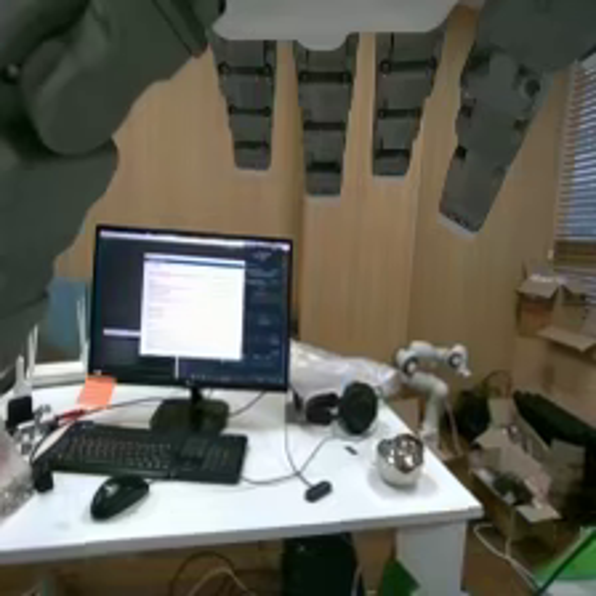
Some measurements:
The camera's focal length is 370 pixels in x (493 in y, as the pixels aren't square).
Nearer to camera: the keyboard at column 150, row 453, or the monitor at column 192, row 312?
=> keyboard
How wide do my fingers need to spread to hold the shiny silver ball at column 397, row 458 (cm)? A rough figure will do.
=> 11
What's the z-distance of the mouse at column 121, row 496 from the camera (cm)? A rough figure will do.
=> 69
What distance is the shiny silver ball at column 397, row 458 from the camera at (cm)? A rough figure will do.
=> 85
